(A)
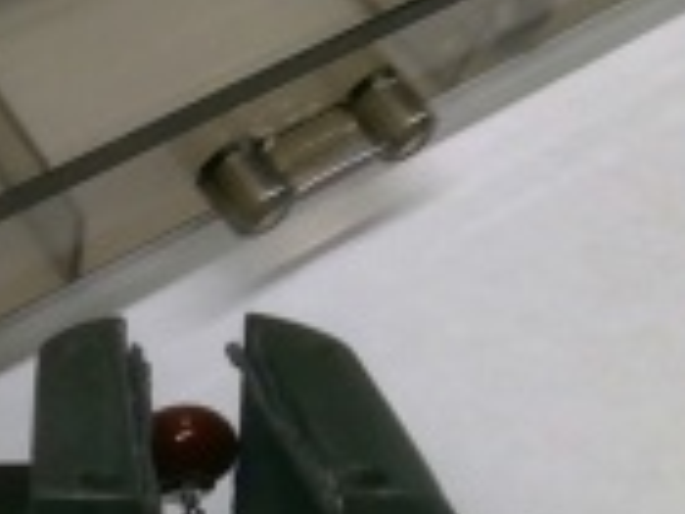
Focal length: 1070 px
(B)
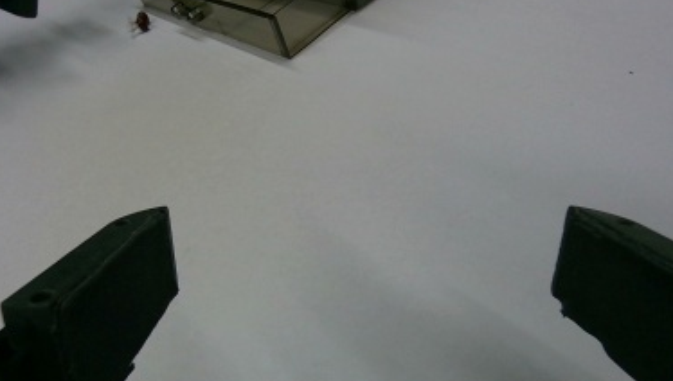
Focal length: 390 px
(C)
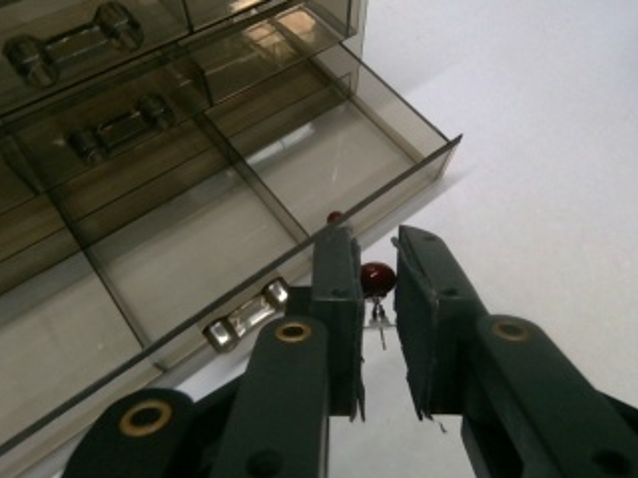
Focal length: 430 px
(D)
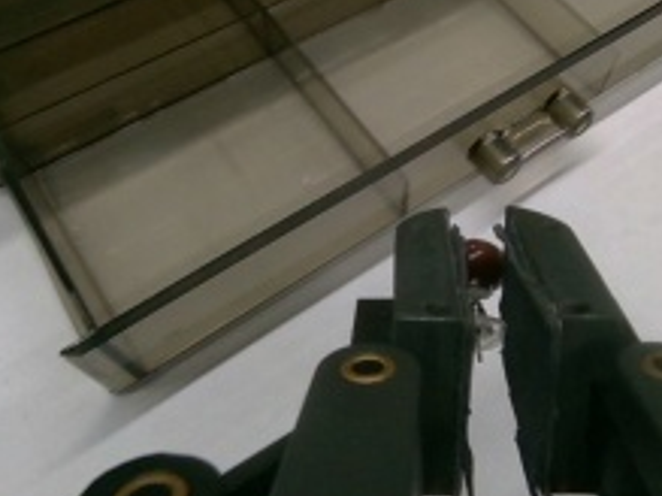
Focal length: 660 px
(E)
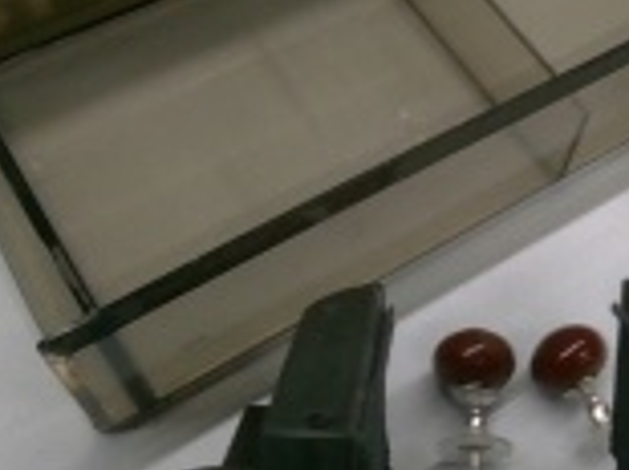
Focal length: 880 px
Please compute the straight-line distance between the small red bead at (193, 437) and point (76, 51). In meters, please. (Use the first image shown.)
0.105 metres.
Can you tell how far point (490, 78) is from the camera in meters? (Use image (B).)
0.204 metres.
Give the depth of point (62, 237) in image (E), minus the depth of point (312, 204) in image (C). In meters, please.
-0.061 metres.
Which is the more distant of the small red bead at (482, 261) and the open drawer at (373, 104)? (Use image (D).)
The open drawer.
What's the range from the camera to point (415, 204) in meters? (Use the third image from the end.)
0.203 metres.
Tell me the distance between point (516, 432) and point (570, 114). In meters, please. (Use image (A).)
0.060 metres.
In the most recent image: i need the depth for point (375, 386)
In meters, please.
0.077 metres.
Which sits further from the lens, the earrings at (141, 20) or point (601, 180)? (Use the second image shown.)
The earrings at (141, 20).
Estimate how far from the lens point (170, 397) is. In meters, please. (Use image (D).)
0.153 metres.
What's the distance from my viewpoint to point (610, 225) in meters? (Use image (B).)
0.075 metres.
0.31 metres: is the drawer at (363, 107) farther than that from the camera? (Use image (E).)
No.
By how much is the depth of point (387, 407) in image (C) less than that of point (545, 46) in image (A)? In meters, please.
0.038 metres.
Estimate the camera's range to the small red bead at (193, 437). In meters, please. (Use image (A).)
0.081 metres.
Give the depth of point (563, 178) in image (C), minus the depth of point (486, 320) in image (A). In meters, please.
0.048 metres.
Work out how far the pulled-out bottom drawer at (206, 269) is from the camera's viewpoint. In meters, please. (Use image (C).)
0.182 metres.
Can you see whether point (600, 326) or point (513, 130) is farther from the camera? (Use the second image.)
Point (513, 130).
